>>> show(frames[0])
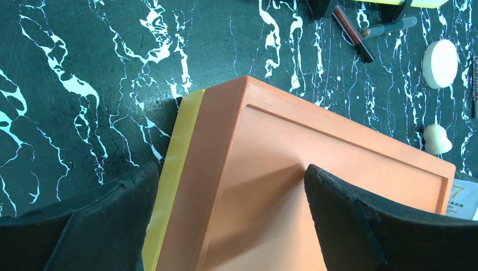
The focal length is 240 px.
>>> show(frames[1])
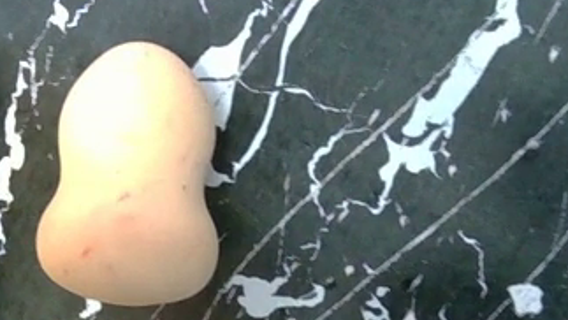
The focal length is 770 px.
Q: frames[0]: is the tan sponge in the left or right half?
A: right
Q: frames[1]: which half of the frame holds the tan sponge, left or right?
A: left
